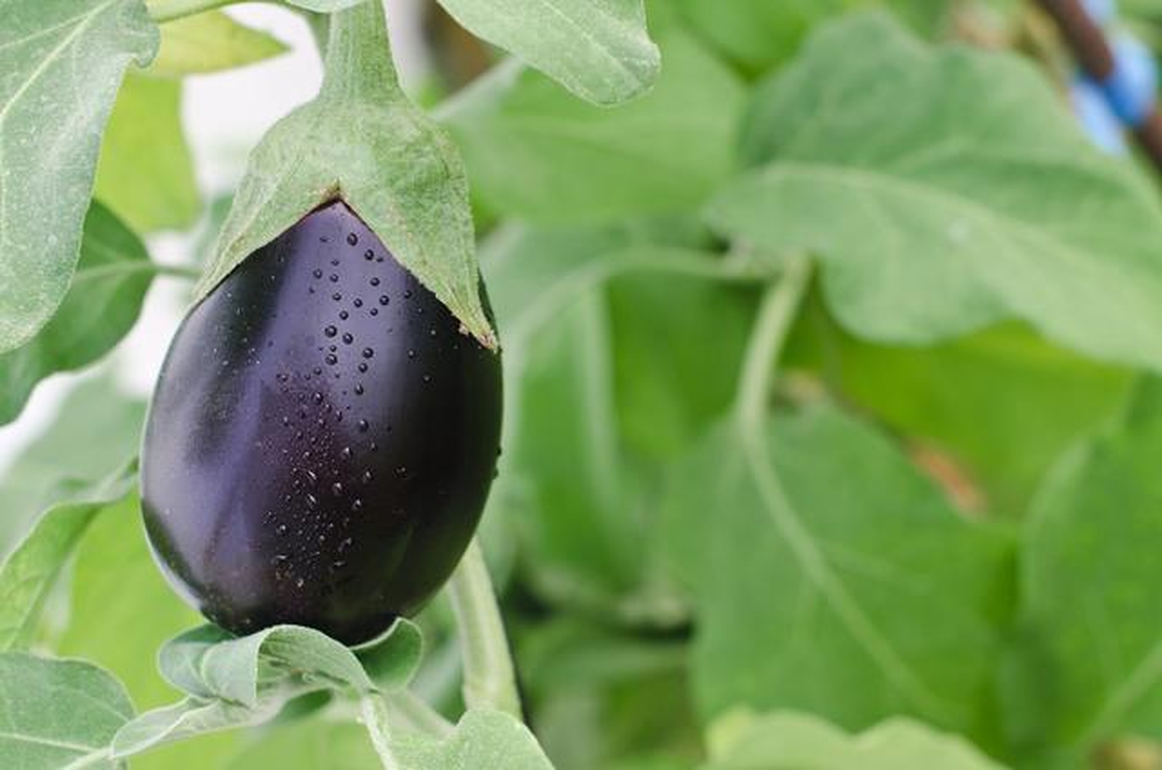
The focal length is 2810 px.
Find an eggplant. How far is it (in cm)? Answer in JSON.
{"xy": [320, 438], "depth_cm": 73.8}
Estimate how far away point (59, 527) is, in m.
0.812
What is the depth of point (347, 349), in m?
0.740
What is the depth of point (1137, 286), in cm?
105.4
